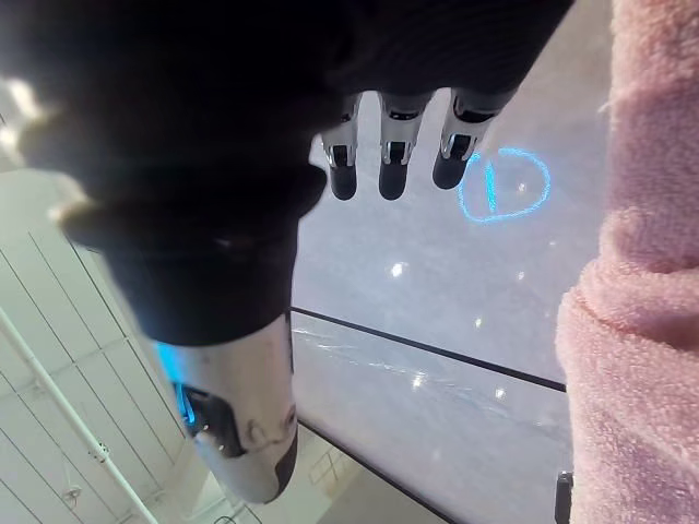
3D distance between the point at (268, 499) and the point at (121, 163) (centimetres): 7.3
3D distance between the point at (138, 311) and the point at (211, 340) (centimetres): 1.3
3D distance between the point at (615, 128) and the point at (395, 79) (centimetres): 8.7
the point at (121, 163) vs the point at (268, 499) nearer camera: point at (121, 163)
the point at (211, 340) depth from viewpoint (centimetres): 5.9
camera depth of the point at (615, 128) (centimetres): 10.3
